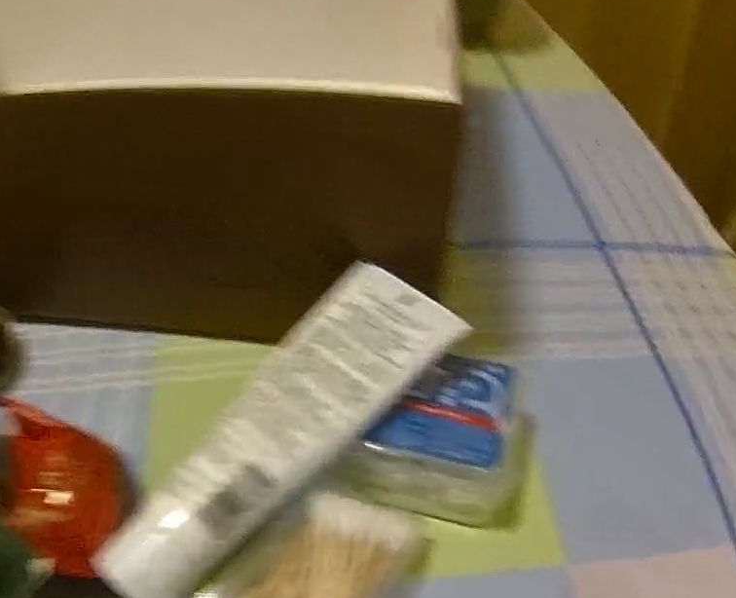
Question: distance from camera to the cotton swabs at x=306, y=593?
Answer: 8 inches

Question: pixel x=404, y=544 further from lens than pixel x=157, y=199
Answer: no

Question: pixel x=101, y=270 further from lens than pixel x=245, y=151
Answer: yes

Question: Quick one: depth of pixel x=542, y=471?
Answer: 10 inches

Question: Can you tell if pixel x=140, y=228 is more than 7 inches away from the camera?
Answer: yes

Question: What depth would a depth sensor at the camera report for pixel x=314, y=125?
Answer: 9 inches

